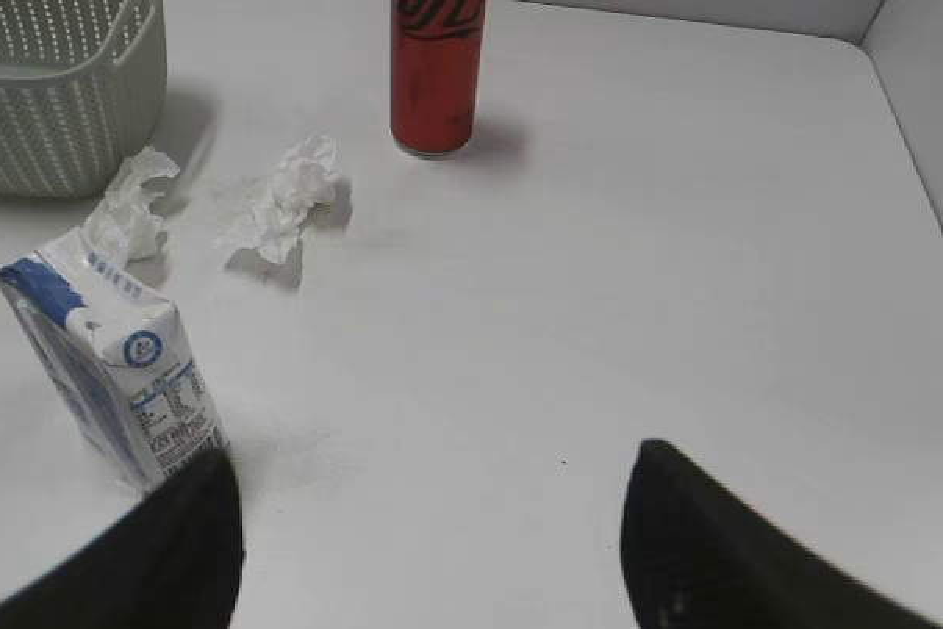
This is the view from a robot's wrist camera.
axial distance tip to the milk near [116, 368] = 4.9 inches
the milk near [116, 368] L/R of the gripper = left
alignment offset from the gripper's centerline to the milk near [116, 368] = left by 4.0 inches, then down by 1.4 inches
